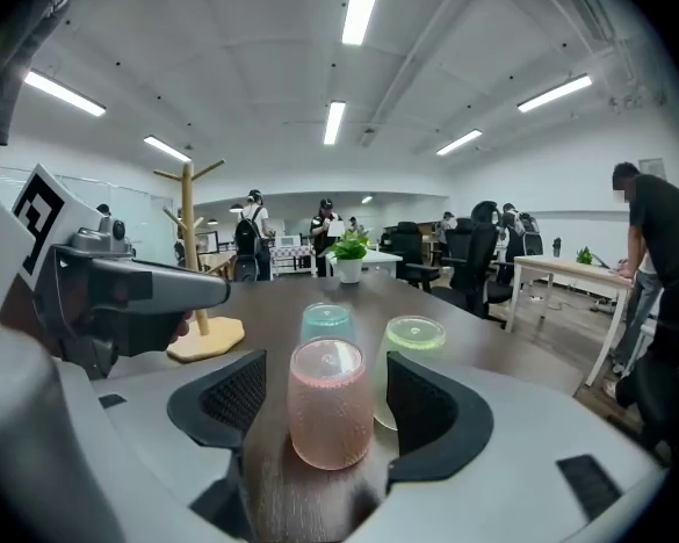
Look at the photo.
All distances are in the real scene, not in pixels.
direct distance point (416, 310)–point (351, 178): 15.0 ft
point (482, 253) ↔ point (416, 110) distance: 11.5 ft
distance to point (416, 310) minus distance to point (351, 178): -12.5 ft
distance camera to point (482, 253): 3.2 ft
